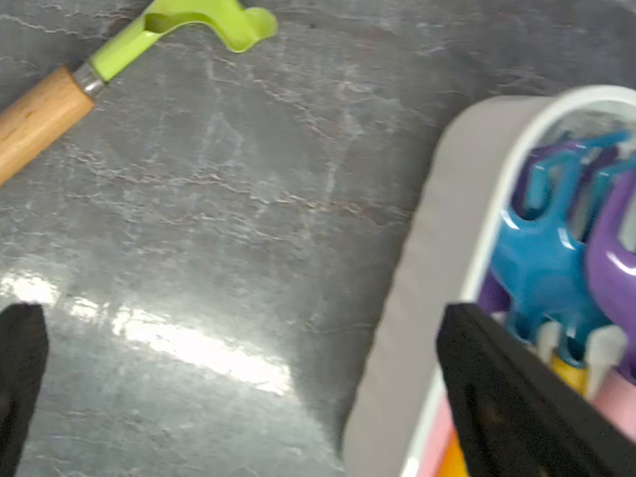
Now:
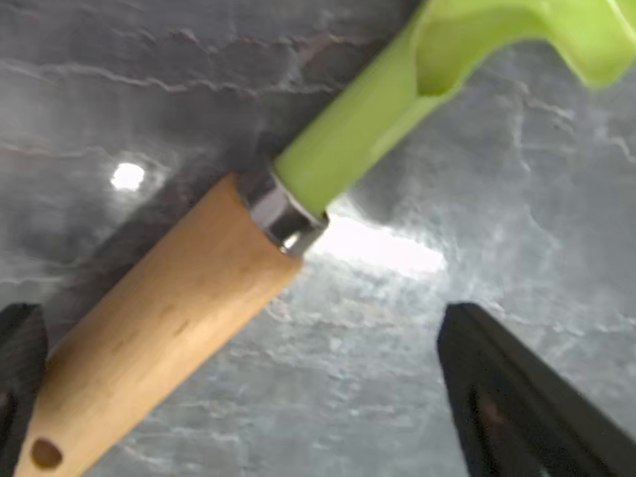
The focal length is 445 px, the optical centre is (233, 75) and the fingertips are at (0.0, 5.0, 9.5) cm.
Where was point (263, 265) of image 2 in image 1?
[77, 93]
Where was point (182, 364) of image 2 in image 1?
[35, 142]
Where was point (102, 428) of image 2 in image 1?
out of view
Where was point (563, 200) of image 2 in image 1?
[239, 111]
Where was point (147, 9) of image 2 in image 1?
out of view
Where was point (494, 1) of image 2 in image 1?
[189, 9]
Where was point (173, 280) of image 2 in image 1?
[33, 99]
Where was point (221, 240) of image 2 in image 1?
[57, 82]
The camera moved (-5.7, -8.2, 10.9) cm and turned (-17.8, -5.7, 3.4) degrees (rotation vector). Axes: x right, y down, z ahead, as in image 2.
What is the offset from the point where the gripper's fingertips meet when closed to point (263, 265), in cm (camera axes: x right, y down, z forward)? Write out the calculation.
Same point in image 1: (77, 93)
Lens distortion: small
Without the rotation = (77, 93) rotated by (17.8, 5.7, -3.4) degrees = (118, -39)
Disparity in y = -39 - 265 = -304 px
Pixels from centre = -39 - 75 = -114 px
Depth = (focal length × move down - pixels from centre × move ahead) / disparity = (445 × (-8.2) - (-114) × 10.9) / (-304) = (-3649 - (-1242.6)) / (-304) = -2406.4 / (-304) = 7.9 cm
Right of the camera ≈ 0.5 cm
Down from the camera ≈ 3.2 cm
Offset = (right, down, depth) - fingertips = (0.5, 3.2, 7.9) - (0.0, 5.0, 9.5) = (0.5, -1.8, -1.6) cm
Between the fingers? no
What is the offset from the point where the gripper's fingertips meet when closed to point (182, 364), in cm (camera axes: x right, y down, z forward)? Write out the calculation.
Same point in image 1: (35, 142)
Lens distortion: small
Without the rotation = (35, 142) rotated by (17.8, 5.7, -3.4) degrees = (87, 13)
Disparity in y = 13 - 364 = -351 px
Pixels from centre = 13 - 75 = -62 px
Depth = (focal length × move down - pixels from centre × move ahead) / disparity = (445 × (-8.2) - (-62) × 10.9) / (-351) = (-3649 - (-675.8)) / (-351) = -2973.2 / (-351) = 8.5 cm
Right of the camera ≈ -1.0 cm
Down from the camera ≈ 5.1 cm
Offset = (right, down, depth) - fingertips = (-1.0, 5.1, 8.5) - (0.0, 5.0, 9.5) = (-1.0, 0.1, -1.0) cm
Between the fingers? yes
